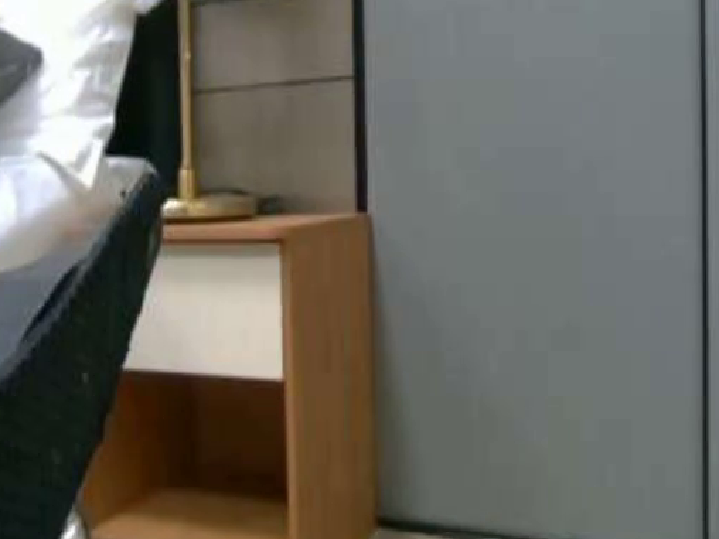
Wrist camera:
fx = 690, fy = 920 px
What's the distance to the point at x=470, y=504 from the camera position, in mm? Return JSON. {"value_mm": 1201}
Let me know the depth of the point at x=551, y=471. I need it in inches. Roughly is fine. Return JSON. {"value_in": 45}
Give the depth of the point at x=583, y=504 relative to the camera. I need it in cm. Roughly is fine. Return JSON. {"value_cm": 112}
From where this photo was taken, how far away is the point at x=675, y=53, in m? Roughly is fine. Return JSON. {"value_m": 0.99}
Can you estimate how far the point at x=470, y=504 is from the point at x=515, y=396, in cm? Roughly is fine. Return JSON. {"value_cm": 17}
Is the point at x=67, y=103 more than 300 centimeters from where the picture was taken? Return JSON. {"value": false}
